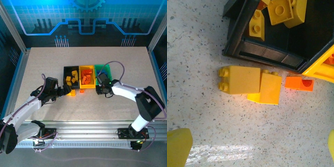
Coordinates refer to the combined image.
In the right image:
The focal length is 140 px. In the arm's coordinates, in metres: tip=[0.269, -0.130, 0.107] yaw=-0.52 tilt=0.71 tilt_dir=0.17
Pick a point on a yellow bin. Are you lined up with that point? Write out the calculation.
Yellow bin: at (328, 71)
Where the gripper would land if it went straight down: (217, 109)
Gap right in the image: about 0.164 m
Gap up in the image: about 0.051 m
Image right, in the arm's axes = (cos(yaw), sin(yaw)) = (cos(-0.52), sin(-0.52)) = (0.868, -0.497)
Image up, in the arm's axes = (-sin(yaw), cos(yaw)) = (0.497, 0.868)
Move = gap right * image right + gap up * image up = 0.164 * (0.868, -0.497) + 0.051 * (0.497, 0.868) = (0.168, -0.037) m
Goal = tip + move = (0.269, -0.130) + (0.168, -0.037) = (0.437, -0.167) m
Length of the move = sqrt(0.168^2 + (-0.037)^2) = 0.172 m
Lined up (within 0.02 m)? 0.172 >= 0.02, so no
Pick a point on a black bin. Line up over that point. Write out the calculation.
Black bin: at (264, 55)
Where the gripper would land if it went straight down: (217, 109)
Gap right in the image: about 0.046 m
Gap up in the image: about 0.067 m
Image right, in the arm's axes = (cos(yaw), sin(yaw)) = (cos(-0.52), sin(-0.52)) = (0.868, -0.497)
Image up, in the arm's axes = (-sin(yaw), cos(yaw)) = (0.497, 0.868)
Move = gap right * image right + gap up * image up = 0.046 * (0.868, -0.497) + 0.067 * (0.497, 0.868) = (0.073, 0.035) m
Goal = tip + move = (0.269, -0.130) + (0.073, 0.035) = (0.342, -0.095) m
Length of the move = sqrt(0.073^2 + 0.035^2) = 0.081 m
Lined up before moving (within 0.02 m)? 0.081 >= 0.02, so no
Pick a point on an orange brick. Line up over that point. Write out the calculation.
Orange brick: at (299, 83)
Where the gripper would land if it went straight down: (217, 109)
Gap right in the image: about 0.113 m
Gap up in the image: about 0.031 m
Image right, in the arm's axes = (cos(yaw), sin(yaw)) = (cos(-0.52), sin(-0.52)) = (0.868, -0.497)
Image up, in the arm's axes = (-sin(yaw), cos(yaw)) = (0.497, 0.868)
Move = gap right * image right + gap up * image up = 0.113 * (0.868, -0.497) + 0.031 * (0.497, 0.868) = (0.113, -0.029) m
Goal = tip + move = (0.269, -0.130) + (0.113, -0.029) = (0.382, -0.159) m
Length of the move = sqrt(0.113^2 + (-0.029)^2) = 0.117 m
Lined up before moving (within 0.02 m)? 0.117 >= 0.02, so no
